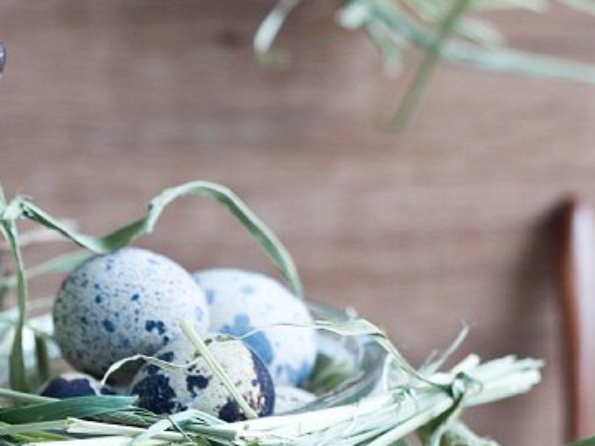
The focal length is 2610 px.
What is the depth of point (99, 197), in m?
0.68
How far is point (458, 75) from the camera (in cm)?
67.8
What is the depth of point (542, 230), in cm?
68.8
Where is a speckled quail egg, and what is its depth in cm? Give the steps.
Location: (126, 309)
Edge pixels: (53, 327), (200, 289)
Size in pixels = sqrt((200 - 53)**2 + (327 - 289)**2) = 152 px
Actual size ~ 3.0 cm
Depth = focal length * actual size / size in pixels = 2610 * 3.0 / 152 = 51.5 cm
